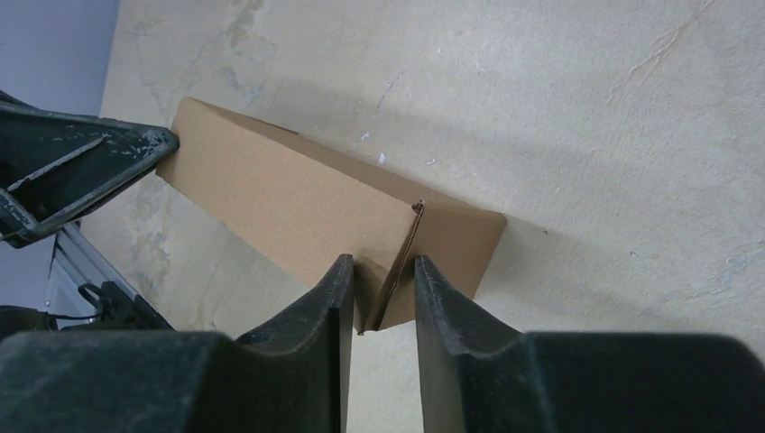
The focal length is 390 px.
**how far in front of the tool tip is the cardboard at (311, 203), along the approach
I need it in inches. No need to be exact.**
1

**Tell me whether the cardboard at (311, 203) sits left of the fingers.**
Yep

